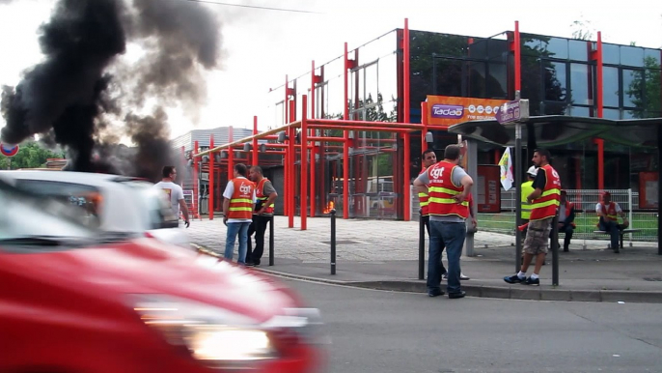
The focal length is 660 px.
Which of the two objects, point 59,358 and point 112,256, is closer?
point 59,358

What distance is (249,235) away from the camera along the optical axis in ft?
38.3

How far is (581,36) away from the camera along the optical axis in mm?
53719

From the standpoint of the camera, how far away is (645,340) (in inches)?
242

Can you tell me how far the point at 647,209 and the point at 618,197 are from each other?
2.29ft

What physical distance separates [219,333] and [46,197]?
1298mm

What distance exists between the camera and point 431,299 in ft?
27.6

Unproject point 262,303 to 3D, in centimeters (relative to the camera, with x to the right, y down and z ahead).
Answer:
(-29, 50, 282)

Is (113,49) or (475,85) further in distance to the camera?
(475,85)

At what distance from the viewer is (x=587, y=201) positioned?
609 inches

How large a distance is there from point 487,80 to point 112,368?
84.0 ft

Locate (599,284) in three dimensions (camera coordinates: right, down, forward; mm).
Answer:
(3762, 1371, 9227)

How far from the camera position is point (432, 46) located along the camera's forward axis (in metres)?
25.5

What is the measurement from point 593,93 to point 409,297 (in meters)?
22.5

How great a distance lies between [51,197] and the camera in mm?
3217

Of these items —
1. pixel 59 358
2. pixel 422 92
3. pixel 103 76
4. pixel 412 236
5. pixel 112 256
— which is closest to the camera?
pixel 59 358

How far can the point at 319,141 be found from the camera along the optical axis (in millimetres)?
29047

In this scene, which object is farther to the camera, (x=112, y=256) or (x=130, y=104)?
(x=130, y=104)

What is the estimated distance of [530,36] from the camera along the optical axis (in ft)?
87.7

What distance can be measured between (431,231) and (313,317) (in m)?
5.41

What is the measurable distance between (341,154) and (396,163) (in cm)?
410

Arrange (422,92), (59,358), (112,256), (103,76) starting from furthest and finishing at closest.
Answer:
(422,92), (103,76), (112,256), (59,358)

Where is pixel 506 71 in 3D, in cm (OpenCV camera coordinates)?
(708, -462, 2664)
